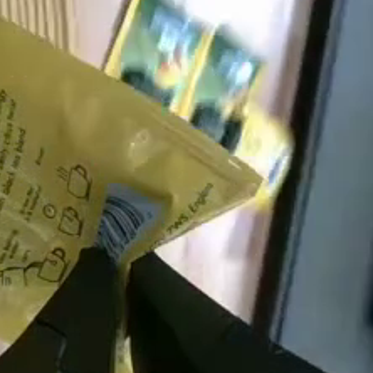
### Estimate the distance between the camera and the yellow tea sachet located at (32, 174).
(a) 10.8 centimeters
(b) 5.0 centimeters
(a)

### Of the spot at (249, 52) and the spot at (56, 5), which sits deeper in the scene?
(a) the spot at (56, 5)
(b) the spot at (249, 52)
(b)

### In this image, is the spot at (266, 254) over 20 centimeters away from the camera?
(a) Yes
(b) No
(a)

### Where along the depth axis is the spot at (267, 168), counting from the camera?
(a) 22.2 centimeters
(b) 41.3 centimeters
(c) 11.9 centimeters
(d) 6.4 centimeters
(b)

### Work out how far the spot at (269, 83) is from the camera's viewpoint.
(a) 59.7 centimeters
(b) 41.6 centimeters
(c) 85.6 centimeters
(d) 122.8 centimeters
(b)

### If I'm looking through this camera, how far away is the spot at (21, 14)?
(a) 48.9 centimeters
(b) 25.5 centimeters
(b)

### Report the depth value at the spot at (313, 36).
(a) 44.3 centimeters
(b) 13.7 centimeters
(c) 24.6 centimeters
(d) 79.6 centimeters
(a)

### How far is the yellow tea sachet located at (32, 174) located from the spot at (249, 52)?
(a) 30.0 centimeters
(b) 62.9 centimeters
(a)

